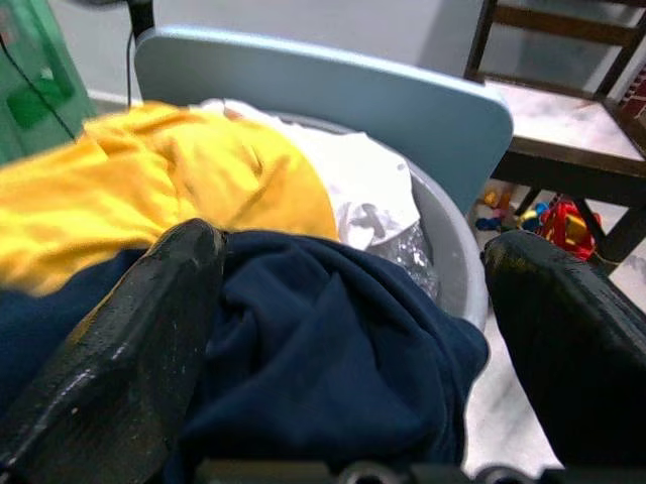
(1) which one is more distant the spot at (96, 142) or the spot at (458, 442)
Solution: The spot at (96, 142).
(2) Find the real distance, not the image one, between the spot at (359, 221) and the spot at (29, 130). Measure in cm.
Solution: 86.0 cm.
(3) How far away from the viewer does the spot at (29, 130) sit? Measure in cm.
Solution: 83.7 cm.
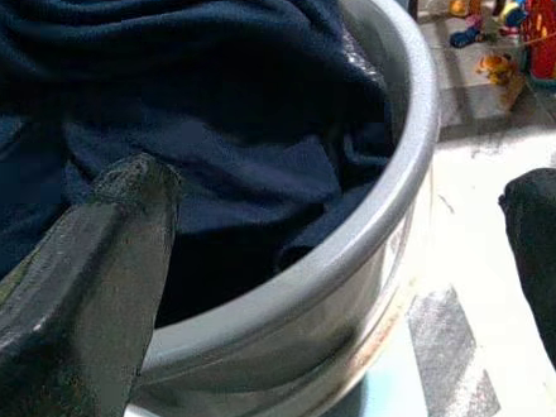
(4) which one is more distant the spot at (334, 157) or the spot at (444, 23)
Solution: The spot at (444, 23).
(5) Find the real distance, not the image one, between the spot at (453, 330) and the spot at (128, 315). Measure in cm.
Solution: 78.0 cm.
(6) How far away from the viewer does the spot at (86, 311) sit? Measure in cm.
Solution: 6.5 cm.
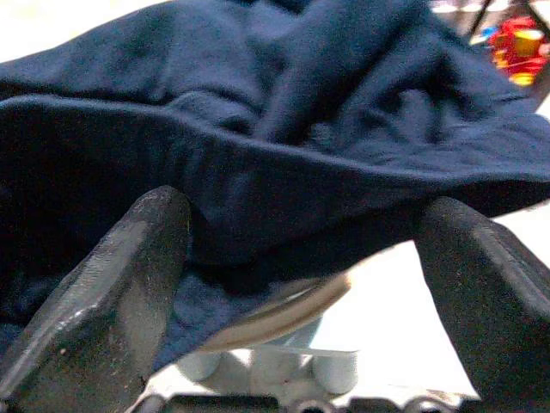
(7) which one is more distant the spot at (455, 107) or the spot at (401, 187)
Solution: The spot at (455, 107).
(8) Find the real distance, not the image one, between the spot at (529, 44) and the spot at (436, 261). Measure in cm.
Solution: 105.4 cm.
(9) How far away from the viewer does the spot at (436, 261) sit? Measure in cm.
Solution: 9.0 cm.
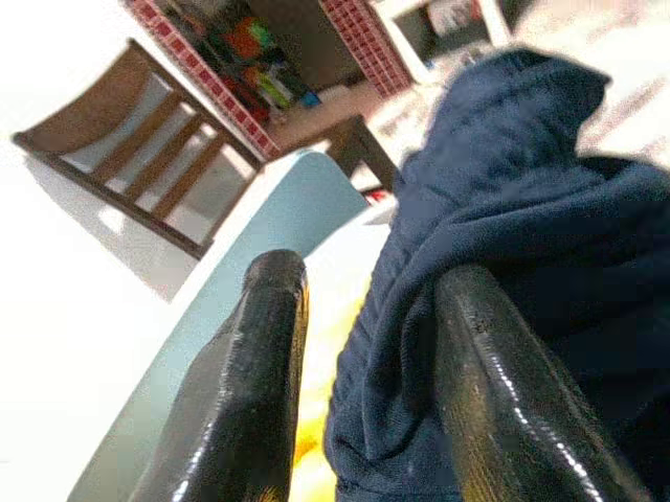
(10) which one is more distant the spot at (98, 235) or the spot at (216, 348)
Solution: The spot at (98, 235).
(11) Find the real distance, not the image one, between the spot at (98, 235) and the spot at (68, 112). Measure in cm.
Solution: 28.2 cm.
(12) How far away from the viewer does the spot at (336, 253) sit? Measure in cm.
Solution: 37.2 cm.
